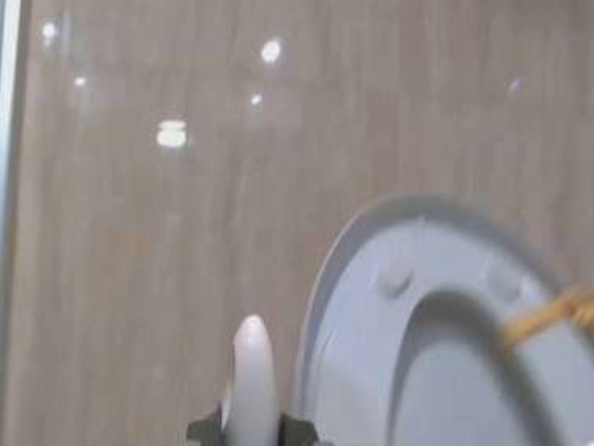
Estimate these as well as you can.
[request] What's the z-distance of the spot at (x=215, y=288) from the camera?
(a) 1416 mm (b) 800 mm
[reply] (b) 800 mm
[request] Could you estimate how far the spot at (x=65, y=245) is from the camera?
(a) 764 mm (b) 1294 mm
[reply] (a) 764 mm
[request] In terms of distance to the camera, which is greater: the spot at (x=63, y=282) or the spot at (x=520, y=154)?
(a) the spot at (x=63, y=282) (b) the spot at (x=520, y=154)
[reply] (b) the spot at (x=520, y=154)
[request] What depth would a depth sensor at the camera report for the spot at (x=32, y=364)?
(a) 372 mm (b) 716 mm (c) 100 mm (d) 193 mm
[reply] (b) 716 mm
